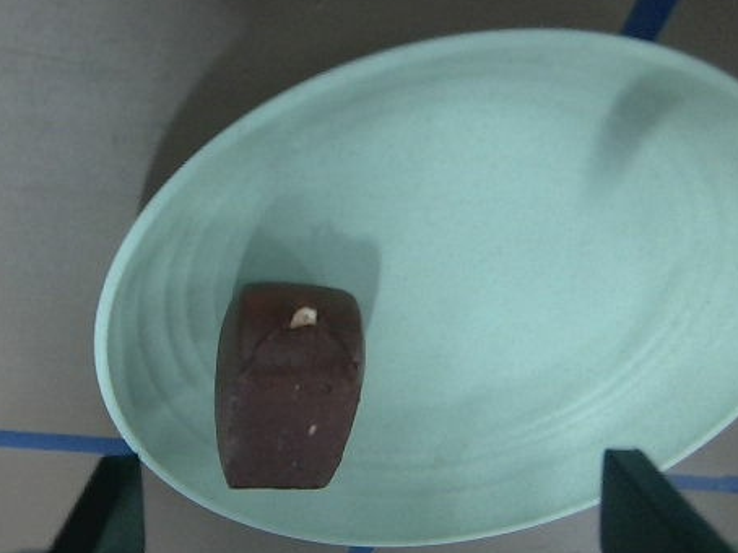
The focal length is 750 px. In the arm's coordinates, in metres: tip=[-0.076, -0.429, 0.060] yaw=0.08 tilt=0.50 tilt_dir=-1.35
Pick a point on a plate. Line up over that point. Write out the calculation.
Plate: at (569, 222)
Going straight down, the gripper lands at: (350, 372)
Gap right in the picture ≈ 0.066 m
Gap up in the picture ≈ 0.012 m
Picture right, in the arm's axes = (cos(yaw), sin(yaw)) = (cos(0.08), sin(0.08)) = (0.997, 0.080)
Picture up, in the arm's axes = (-sin(yaw), cos(yaw)) = (-0.080, 0.997)
Move = gap right × picture right + gap up × picture up = 0.066 × (0.997, 0.080) + 0.012 × (-0.080, 0.997) = (0.065, 0.017) m
Target = tip + move = (-0.076, -0.429) + (0.065, 0.017) = (-0.011, -0.412) m
Length of the move = √(0.065² + 0.017²) = 0.067 m
Lined up to begin with (within 0.02 m)? 0.067 ≥ 0.02, so no
